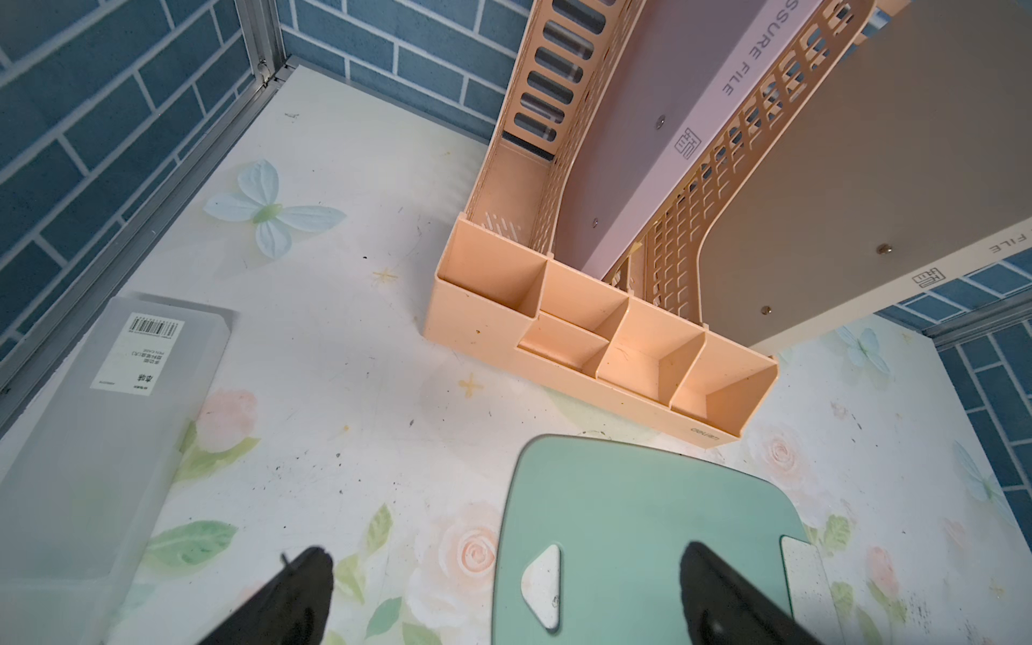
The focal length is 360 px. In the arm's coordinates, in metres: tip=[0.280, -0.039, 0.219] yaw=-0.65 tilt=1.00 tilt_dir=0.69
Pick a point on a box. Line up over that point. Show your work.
Box: at (112, 420)
Spot straight below the gripper: (411, 552)
Error right in the image ≈ -0.201 m
Error up in the image ≈ 0.072 m
Image right, in the arm's axes = (cos(yaw), sin(yaw)) = (cos(-0.65), sin(-0.65)) = (0.796, -0.605)
Image up, in the arm's axes = (-sin(yaw), cos(yaw)) = (0.605, 0.796)
Move = error right × image right + error up × image up = -0.201 × (0.796, -0.605) + 0.072 × (0.605, 0.796) = (-0.116, 0.179) m
Target = tip + move = (0.280, -0.039) + (-0.116, 0.179) = (0.164, 0.140) m
Distance to move = √((-0.116)² + 0.179²) = 0.213 m
Already lined up (within 0.02 m)? 0.213 ≥ 0.02, so no
